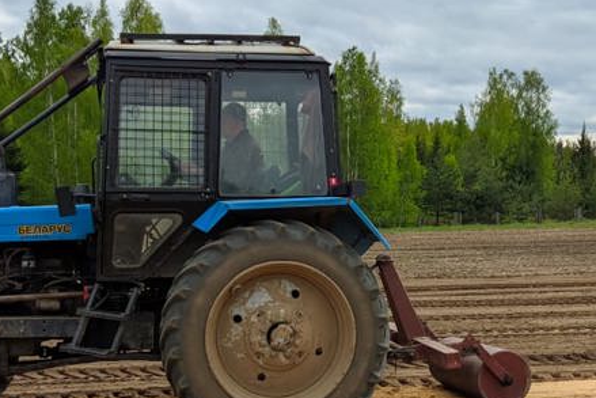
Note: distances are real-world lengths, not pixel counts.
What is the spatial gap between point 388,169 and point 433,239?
12.3 meters

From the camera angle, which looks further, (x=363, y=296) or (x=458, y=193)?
(x=458, y=193)

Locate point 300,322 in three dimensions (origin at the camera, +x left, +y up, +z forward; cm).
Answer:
(-2, -83, 574)

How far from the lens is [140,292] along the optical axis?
5829mm

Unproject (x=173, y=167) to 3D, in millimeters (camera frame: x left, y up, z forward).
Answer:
(829, 206, 5710)

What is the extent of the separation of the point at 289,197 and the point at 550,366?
415cm

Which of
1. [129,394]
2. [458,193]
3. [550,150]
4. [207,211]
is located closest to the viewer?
[207,211]

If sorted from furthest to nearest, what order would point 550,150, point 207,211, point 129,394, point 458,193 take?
point 550,150 → point 458,193 → point 129,394 → point 207,211

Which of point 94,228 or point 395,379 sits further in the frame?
point 395,379

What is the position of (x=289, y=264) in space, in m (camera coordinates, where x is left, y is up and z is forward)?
(0.05, -0.43, 5.60)

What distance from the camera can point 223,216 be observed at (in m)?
5.70

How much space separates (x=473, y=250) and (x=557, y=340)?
15132mm

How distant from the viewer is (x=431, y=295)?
47.6 ft

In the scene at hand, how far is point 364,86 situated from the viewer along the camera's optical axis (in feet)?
133

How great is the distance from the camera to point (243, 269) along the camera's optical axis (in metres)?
5.52

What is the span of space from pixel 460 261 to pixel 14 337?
16.6 metres

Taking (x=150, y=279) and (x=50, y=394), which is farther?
(x=50, y=394)

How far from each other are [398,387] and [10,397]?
10.6 feet

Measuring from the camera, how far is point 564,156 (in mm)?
73505

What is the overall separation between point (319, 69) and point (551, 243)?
912 inches

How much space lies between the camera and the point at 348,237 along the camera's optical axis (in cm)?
609

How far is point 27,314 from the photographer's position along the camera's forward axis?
5.90 meters

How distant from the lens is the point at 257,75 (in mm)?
5828
